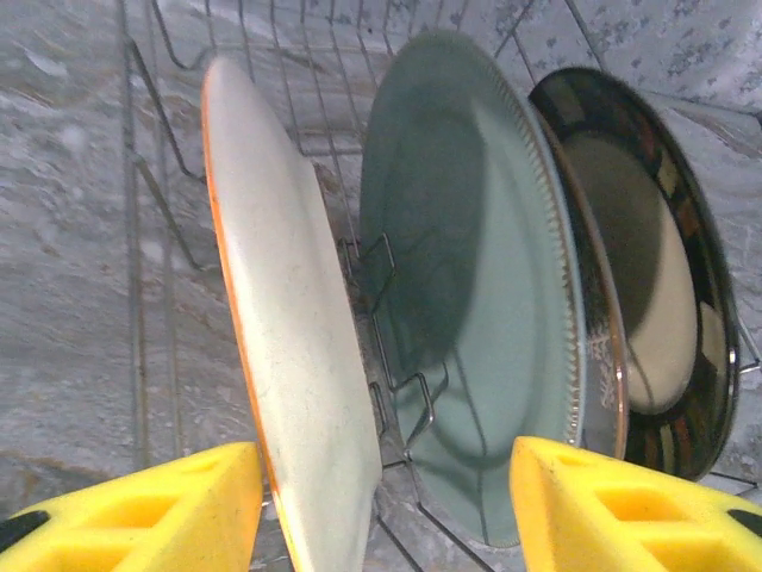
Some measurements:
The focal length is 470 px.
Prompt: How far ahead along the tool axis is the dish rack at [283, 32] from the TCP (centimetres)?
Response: 42 centimetres from the fingertips.

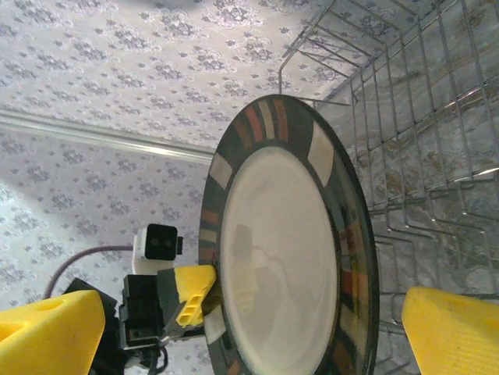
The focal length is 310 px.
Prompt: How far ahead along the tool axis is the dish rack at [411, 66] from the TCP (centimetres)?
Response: 36 centimetres from the fingertips.

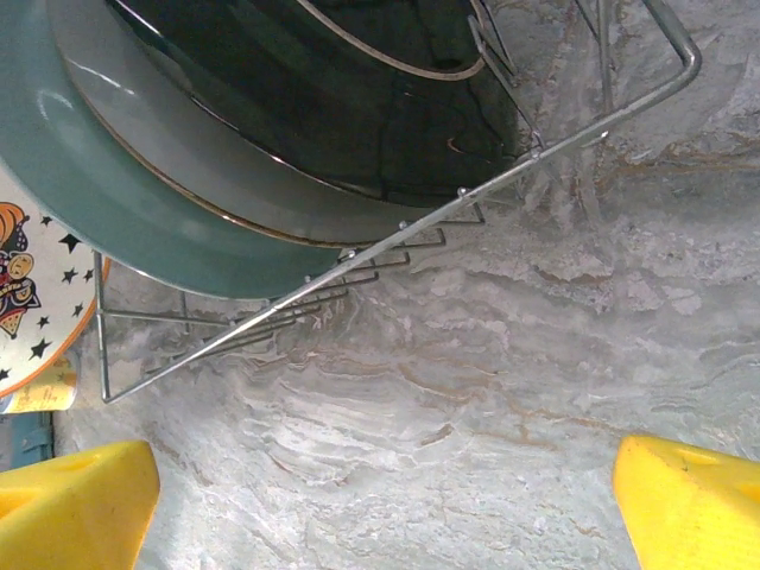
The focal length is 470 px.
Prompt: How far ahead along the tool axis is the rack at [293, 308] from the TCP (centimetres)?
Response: 12 centimetres from the fingertips.

